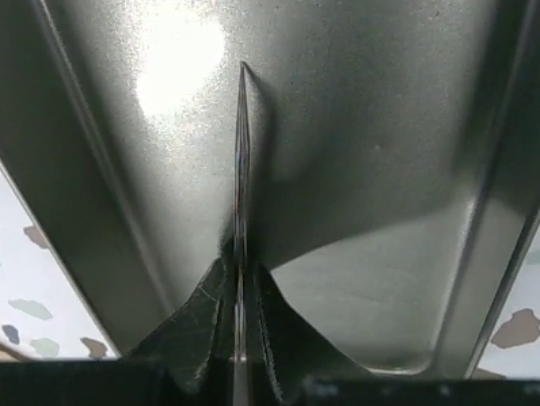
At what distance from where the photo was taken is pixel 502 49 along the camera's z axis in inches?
3.82

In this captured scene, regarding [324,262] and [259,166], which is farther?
[324,262]

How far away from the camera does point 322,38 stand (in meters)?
0.099

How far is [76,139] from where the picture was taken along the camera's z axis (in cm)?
12.2

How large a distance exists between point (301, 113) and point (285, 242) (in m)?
0.042

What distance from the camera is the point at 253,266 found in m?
0.136

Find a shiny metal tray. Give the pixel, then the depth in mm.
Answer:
(343, 37), 98 mm

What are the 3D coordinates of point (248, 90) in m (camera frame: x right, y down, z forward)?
(-0.004, -0.023, 0.109)

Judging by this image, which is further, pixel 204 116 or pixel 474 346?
pixel 474 346

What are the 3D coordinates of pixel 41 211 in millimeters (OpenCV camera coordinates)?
(-54, 2, 124)

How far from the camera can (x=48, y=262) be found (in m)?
0.163

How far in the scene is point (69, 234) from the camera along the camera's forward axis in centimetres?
13.3

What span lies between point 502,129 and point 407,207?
0.028 metres

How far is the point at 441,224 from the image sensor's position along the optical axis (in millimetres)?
131

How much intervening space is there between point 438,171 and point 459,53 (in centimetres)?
2.9

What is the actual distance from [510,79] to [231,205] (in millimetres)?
68

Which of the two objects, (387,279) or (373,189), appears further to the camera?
(387,279)

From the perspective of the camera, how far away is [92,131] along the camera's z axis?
0.123 metres
